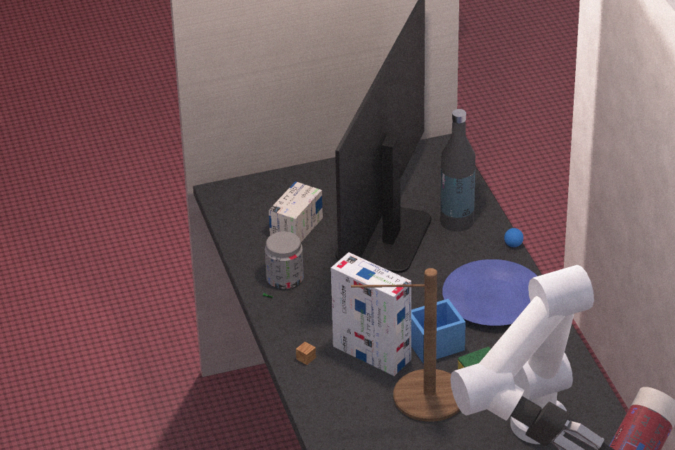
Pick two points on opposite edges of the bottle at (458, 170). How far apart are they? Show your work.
Real size ≈ 7.4 cm
Edges: (440, 170), (474, 170)
Size in the image = 474 − 440 = 34 px
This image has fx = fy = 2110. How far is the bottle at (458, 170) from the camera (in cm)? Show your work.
Distance = focal length × real size / size in the image = 2110 × 7.4 / 34 = 459.2 cm
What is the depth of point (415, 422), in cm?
428.0
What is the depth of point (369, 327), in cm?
435.3
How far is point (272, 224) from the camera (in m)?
4.723
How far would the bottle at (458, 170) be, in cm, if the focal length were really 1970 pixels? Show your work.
Distance = focal length × real size / size in the image = 1970 × 7.4 / 34 = 428.8 cm
